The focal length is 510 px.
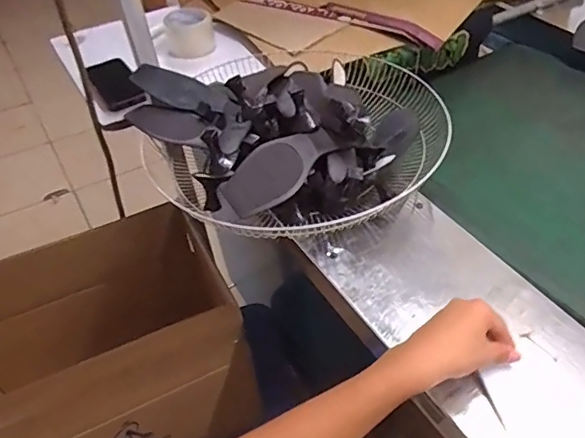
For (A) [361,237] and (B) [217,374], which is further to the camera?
(B) [217,374]

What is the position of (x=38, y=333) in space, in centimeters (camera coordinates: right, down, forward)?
(-48.0, 21.9, 100.7)

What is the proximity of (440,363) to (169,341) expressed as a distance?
0.447 m

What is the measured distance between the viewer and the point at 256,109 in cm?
69.6

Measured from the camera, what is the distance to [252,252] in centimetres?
156.3

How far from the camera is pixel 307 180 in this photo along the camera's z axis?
65.3 centimetres

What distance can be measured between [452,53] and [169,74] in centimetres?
57.2

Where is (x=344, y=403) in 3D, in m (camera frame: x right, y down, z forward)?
(0.043, 0.150, 0.410)

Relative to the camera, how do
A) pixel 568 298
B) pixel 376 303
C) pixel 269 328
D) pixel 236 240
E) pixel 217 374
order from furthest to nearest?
pixel 236 240 → pixel 269 328 → pixel 217 374 → pixel 568 298 → pixel 376 303

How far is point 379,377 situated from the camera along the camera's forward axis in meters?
0.418

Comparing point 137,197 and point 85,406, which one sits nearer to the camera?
point 85,406

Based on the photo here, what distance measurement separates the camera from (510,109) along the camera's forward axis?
0.941m

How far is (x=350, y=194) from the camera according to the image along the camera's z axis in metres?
0.678

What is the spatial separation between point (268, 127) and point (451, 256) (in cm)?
29.7

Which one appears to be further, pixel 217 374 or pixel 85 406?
pixel 217 374

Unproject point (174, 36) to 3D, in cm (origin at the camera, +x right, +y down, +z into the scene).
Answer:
(-22.3, -34.8, 101.7)

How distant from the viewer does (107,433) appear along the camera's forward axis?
0.822m

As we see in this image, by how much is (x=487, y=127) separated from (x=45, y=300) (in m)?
0.861

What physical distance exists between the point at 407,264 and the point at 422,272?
22mm

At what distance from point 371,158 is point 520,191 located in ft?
0.909

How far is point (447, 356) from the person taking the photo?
0.437 m

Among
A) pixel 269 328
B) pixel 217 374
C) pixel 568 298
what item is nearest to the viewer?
pixel 568 298

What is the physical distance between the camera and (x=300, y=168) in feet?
2.140
